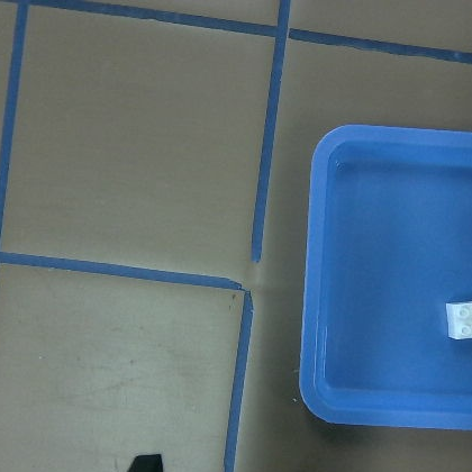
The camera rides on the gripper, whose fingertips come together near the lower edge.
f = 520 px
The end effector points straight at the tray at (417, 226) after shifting 110 millimetres to the right and 62 millimetres up.
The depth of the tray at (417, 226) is 491 millimetres.
